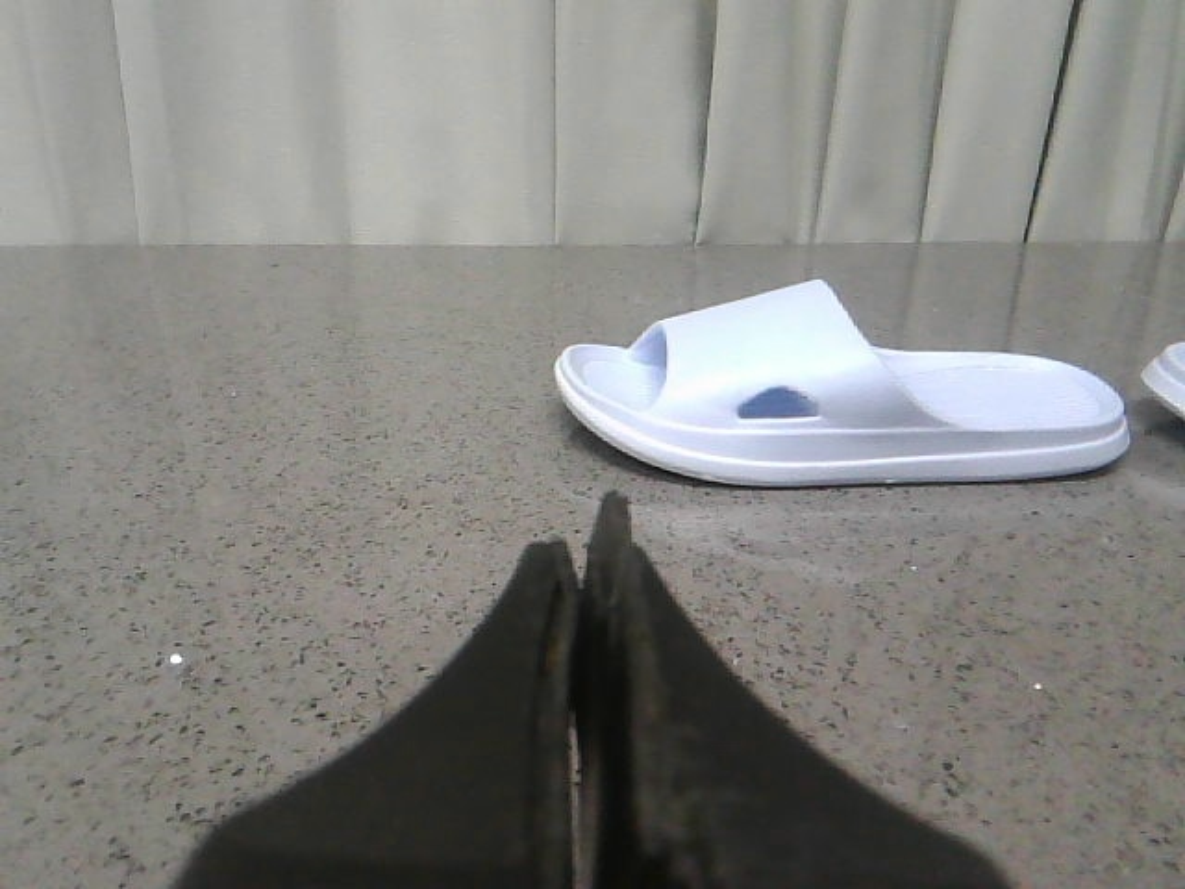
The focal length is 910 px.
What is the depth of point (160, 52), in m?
0.644
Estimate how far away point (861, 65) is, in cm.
70.2
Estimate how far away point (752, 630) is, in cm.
26.5
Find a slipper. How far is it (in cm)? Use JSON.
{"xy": [760, 389], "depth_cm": 35.0}
